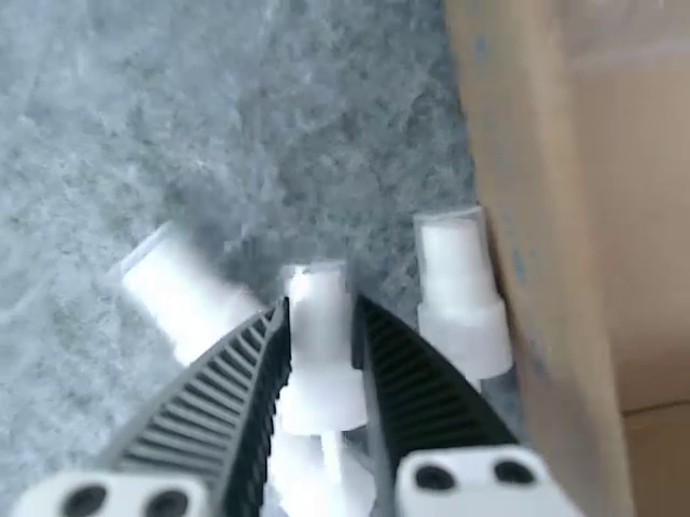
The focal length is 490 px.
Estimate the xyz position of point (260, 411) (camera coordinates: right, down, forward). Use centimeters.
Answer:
(-1.7, 3.0, 9.9)

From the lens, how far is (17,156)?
147 mm

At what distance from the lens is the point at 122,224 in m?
0.15

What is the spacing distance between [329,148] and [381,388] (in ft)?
0.25

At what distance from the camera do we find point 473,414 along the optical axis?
9.0 cm

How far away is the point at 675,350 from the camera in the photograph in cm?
16.0

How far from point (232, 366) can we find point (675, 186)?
142 millimetres

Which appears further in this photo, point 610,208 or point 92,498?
point 610,208

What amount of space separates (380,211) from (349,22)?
54 mm

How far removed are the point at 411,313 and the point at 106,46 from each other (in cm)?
12.0

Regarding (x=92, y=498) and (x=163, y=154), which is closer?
(x=92, y=498)

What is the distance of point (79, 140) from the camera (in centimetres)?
14.6

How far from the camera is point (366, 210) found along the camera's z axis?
0.486 feet

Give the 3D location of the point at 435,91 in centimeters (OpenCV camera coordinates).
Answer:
(2.6, -5.0, 14.0)

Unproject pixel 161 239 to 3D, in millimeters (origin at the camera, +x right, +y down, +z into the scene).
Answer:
(-55, -7, 146)

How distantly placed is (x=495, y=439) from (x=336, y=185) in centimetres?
8.8

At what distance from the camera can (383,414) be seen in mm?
92

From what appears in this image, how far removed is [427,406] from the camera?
9.3 centimetres

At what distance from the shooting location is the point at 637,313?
15.8 centimetres

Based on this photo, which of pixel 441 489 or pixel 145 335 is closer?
pixel 441 489
